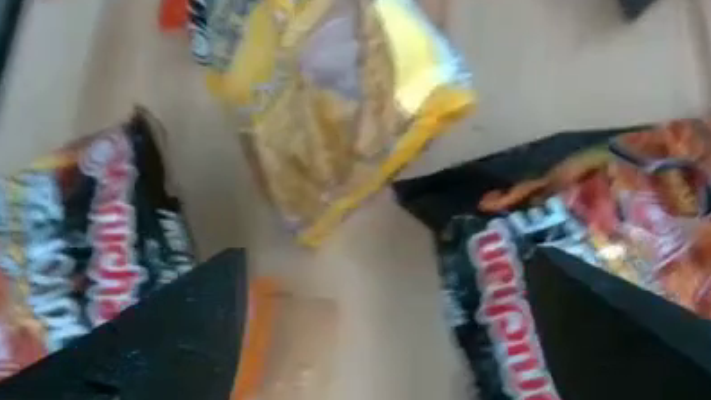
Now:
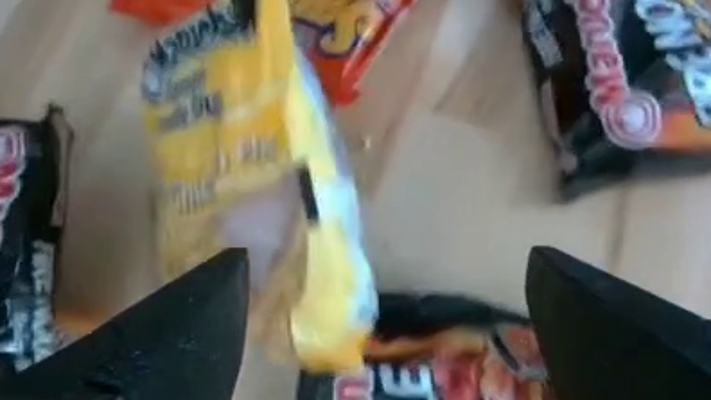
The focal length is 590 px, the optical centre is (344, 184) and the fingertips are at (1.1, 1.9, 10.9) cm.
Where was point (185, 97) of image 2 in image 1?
[231, 15]
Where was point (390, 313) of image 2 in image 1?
[499, 170]
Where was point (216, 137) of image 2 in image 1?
[267, 11]
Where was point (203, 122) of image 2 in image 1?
[253, 13]
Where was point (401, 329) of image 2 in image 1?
[515, 179]
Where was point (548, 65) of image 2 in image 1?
out of view
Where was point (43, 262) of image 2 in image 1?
[173, 226]
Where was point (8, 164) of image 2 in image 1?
[116, 156]
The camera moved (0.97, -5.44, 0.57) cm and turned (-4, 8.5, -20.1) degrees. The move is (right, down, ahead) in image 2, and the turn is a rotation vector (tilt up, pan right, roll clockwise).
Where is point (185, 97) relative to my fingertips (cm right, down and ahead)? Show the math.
Match in image 1: (231, 15)
Lens distortion: small
Without the rotation = (231, 15) rotated by (4, -8.5, 20.1) degrees = (212, -83)
Parallax in y = -83 - 97 = -180 px
Pixels from centre = -83 - 184 = -267 px
Depth = (focal length * move down - pixels from centre * move ahead) / parallax = (590 * (-5.44) - (-267) * 0.57) / (-180) = (-3209.6 - (-152.19)) / (-180) = -3057.41 / (-180) = 17.0 cm
Right of the camera = (x - centre x) * depth / focal length = (185 - 344) * 17.0 / 590 = -4.6 cm
Down from the camera = (y - centre y) * depth / focal length = (97 - 184) * 17.0 / 590 = -2.5 cm
From the fingertips = (right, down, depth) - fingertips = (-4.6, -2.5, 17.0) - (1.1, 1.9, 10.9) = (-5.7, -4.4, 6.1) cm
Between the fingers? no
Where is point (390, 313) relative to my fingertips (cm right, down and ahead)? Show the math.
Match in image 1: (499, 170)
Lens distortion: small
Without the rotation = (499, 170) rotated by (4, -8.5, 20.1) degrees = (413, 168)
Parallax in y = 168 - 313 = -145 px
Pixels from centre = 168 - 184 = -16 px
Depth = (focal length * move down - pixels from centre * move ahead) / parallax = (590 * (-5.44) - (-16) * 0.57) / (-145) = (-3209.6 - (-9.12)) / (-145) = -3200.48 / (-145) = 22.1 cm
Right of the camera = (x - centre x) * depth / focal length = (390 - 344) * 22.1 / 590 = 1.7 cm
Down from the camera = (y - centre y) * depth / focal length = (313 - 184) * 22.1 / 590 = 4.8 cm
From the fingertips = (right, down, depth) - fingertips = (1.7, 4.8, 22.1) - (1.1, 1.9, 10.9) = (0.6, 2.9, 11.2) cm
Between the fingers? no
